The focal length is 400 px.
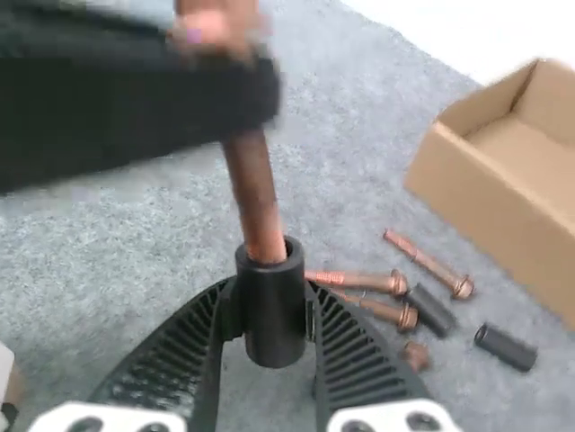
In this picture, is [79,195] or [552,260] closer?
[552,260]

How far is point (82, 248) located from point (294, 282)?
22.3cm

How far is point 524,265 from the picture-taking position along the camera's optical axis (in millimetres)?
293

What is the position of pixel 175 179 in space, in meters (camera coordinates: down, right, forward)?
(-0.030, -0.098, 0.330)

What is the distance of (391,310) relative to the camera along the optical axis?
0.889 ft

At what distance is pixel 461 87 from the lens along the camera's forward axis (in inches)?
18.02

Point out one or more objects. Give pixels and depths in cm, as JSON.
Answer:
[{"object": "black sleeve", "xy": [271, 306], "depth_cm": 11.6}]

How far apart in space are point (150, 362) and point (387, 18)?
0.538 m

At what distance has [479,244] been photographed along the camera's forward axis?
0.317m

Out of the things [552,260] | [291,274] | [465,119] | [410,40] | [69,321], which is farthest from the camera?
[410,40]

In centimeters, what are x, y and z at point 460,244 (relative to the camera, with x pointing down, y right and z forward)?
(2.2, 13.2, 32.6)

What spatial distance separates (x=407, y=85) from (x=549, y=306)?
0.875 ft

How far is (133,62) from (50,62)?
1.6cm

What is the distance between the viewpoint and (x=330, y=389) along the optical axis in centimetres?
8.5

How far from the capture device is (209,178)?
1.098 ft

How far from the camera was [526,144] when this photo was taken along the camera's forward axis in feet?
1.324

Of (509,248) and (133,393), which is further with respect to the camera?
(509,248)

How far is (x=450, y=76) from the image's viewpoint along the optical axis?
46.9 centimetres
